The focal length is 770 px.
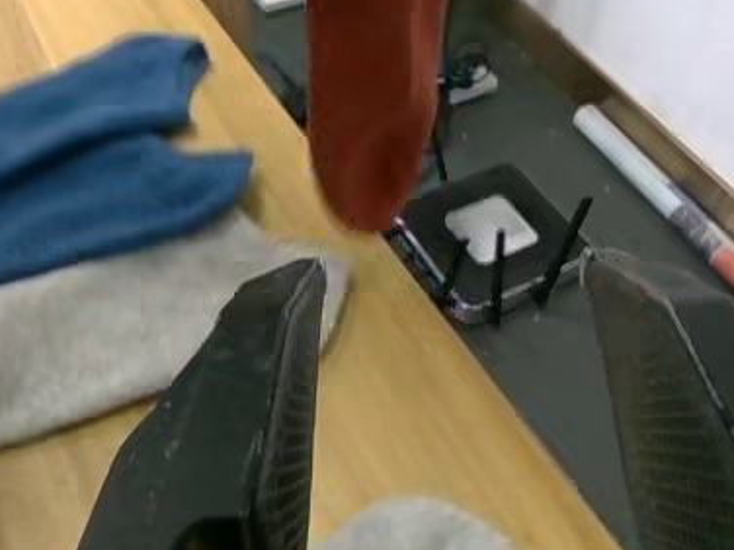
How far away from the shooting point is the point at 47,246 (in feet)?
1.11

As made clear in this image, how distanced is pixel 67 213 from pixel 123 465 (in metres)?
0.31

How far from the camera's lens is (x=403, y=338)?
0.32 meters

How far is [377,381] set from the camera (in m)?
0.31

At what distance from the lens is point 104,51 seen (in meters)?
0.45

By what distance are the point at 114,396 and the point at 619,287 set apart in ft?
0.81

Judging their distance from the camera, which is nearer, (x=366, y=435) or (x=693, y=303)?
(x=693, y=303)

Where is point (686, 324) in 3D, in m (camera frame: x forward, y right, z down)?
(0.073, 0.031, 0.005)

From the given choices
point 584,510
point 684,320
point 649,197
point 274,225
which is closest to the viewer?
point 684,320

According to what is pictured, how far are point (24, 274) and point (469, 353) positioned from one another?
0.19 metres

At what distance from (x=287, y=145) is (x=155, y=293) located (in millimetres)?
114

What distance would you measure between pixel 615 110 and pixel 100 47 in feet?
3.38

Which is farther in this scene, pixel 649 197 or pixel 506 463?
pixel 649 197

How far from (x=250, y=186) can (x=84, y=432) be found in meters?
0.14

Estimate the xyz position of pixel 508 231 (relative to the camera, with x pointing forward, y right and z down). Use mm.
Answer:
(1169, 219, -69)

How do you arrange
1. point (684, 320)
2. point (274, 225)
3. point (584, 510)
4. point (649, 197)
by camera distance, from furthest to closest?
point (649, 197), point (274, 225), point (584, 510), point (684, 320)

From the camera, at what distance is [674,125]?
1.18 meters

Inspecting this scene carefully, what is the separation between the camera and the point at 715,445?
66 mm

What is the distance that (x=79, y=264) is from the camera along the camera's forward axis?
0.34m

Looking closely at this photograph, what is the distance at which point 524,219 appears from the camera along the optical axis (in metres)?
1.18

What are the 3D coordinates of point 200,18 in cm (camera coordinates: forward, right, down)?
(48.3, -10.9, -16.7)

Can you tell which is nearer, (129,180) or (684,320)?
(684,320)

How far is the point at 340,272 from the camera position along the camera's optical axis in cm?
33.7
